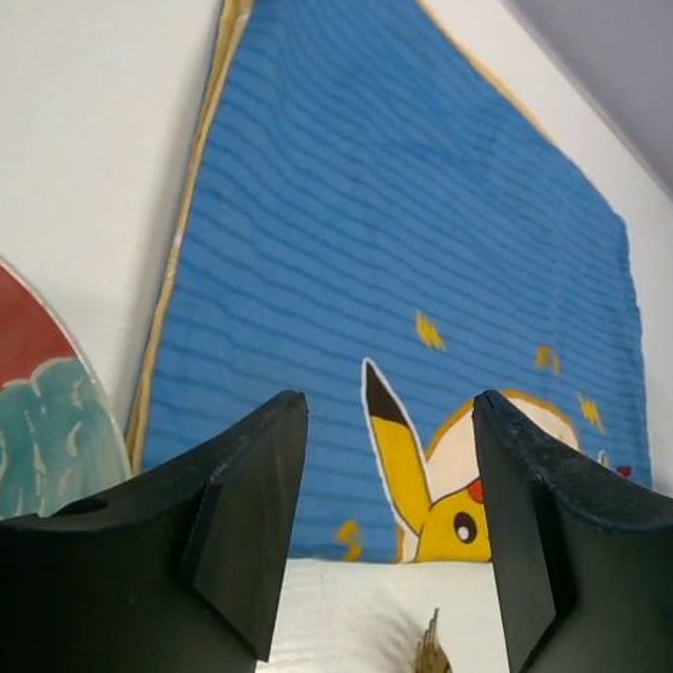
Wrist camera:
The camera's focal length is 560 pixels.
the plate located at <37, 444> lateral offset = 10.4 cm to the left
